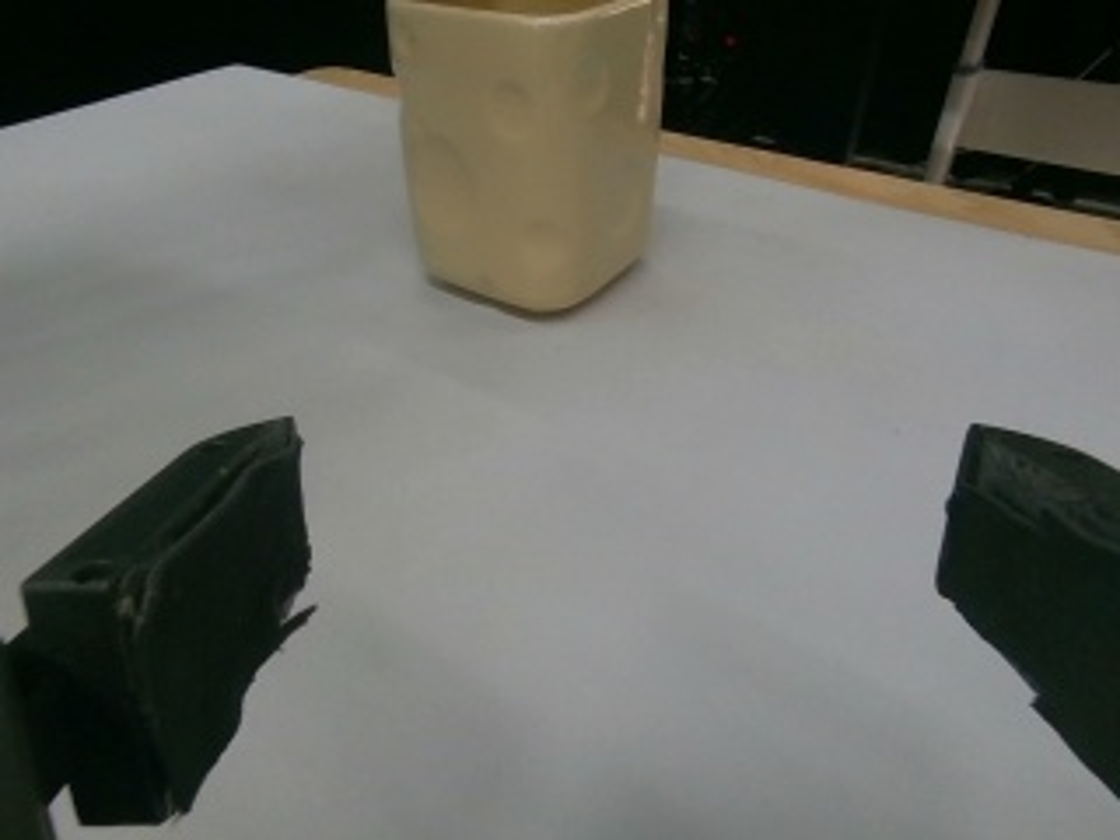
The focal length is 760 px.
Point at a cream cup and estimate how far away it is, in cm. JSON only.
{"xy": [530, 148], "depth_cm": 25.7}
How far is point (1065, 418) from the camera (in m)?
0.253
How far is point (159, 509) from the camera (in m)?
0.070
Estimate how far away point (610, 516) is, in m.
0.223
